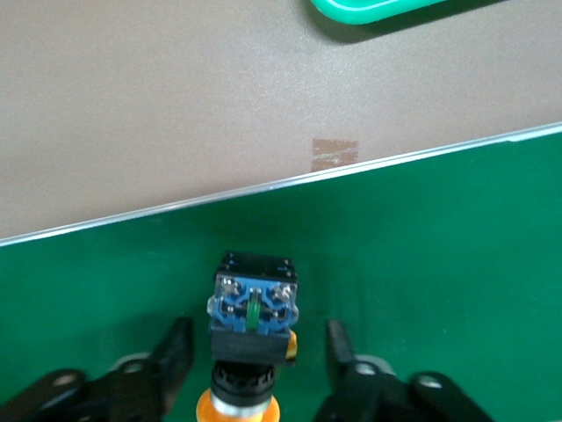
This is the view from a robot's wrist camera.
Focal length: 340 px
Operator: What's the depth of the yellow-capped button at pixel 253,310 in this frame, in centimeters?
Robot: Around 11.5 cm.
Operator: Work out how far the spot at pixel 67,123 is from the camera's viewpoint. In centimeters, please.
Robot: The camera is 21.9 cm from the spot at pixel 67,123.
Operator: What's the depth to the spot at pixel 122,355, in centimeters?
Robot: Its depth is about 17.2 cm.
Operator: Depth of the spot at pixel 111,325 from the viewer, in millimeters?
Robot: Maybe 169 mm.
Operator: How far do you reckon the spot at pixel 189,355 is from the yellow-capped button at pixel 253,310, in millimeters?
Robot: Roughly 64 mm.
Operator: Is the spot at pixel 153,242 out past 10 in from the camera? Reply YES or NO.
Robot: NO.
